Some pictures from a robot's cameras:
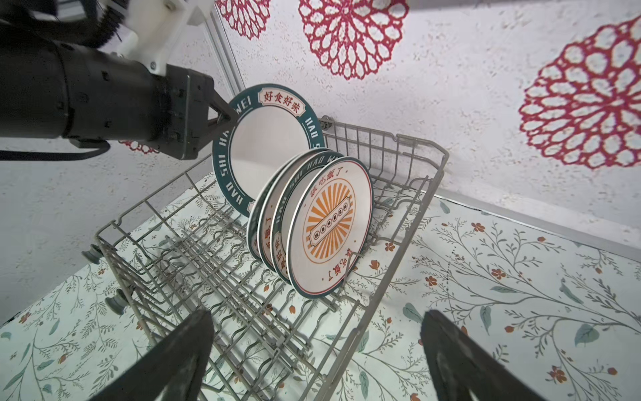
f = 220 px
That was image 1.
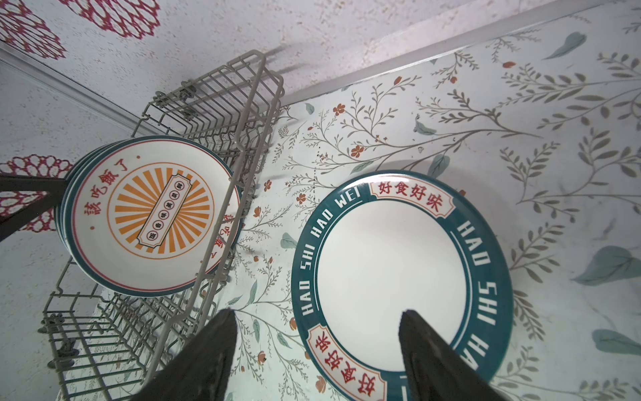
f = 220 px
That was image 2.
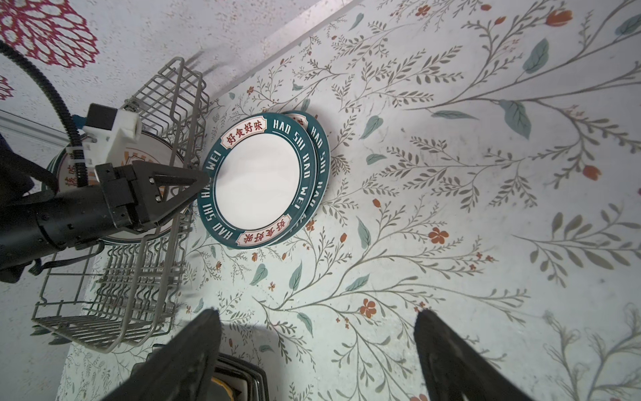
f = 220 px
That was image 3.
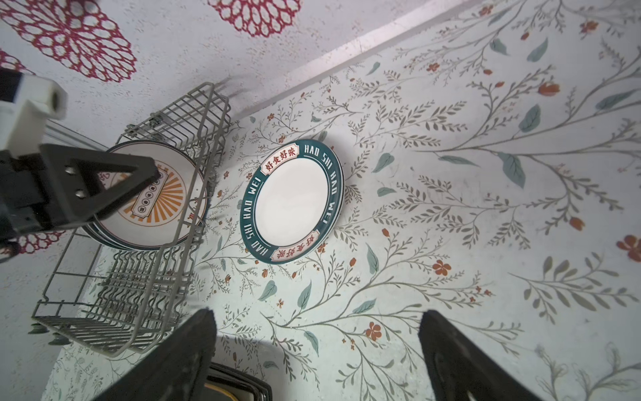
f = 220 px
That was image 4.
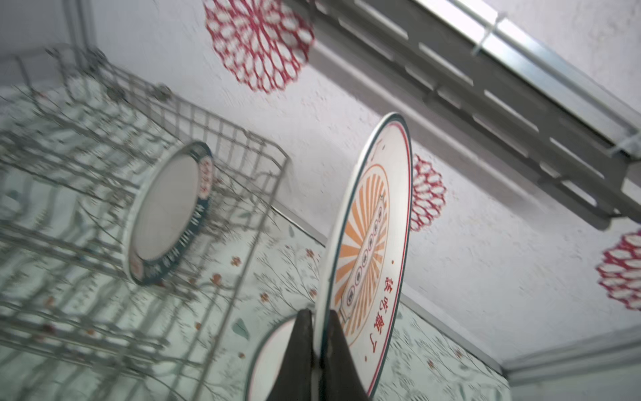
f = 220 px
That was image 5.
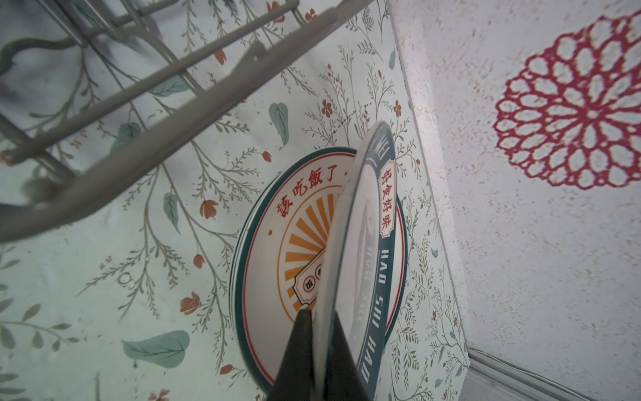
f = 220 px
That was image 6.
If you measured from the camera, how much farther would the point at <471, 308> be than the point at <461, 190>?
Approximately 8.7 cm.
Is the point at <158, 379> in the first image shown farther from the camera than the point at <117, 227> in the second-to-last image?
No.
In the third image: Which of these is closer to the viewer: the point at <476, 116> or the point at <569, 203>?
The point at <569, 203>.
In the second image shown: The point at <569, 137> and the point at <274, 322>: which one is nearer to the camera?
The point at <569, 137>.
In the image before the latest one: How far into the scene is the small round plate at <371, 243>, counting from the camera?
Approximately 16.4 cm.
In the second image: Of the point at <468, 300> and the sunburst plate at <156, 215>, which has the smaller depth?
The point at <468, 300>.
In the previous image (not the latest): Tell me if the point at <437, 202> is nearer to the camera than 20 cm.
No.
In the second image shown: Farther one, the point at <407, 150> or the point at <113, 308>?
The point at <113, 308>.
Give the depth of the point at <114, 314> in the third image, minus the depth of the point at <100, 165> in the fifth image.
6.7 cm.
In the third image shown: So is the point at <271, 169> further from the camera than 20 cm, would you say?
Yes.
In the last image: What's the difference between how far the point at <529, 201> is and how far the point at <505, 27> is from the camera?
Approximately 5.7 cm.
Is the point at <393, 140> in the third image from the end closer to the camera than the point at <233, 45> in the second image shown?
Yes.
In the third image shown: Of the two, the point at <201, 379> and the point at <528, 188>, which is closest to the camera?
The point at <201, 379>.
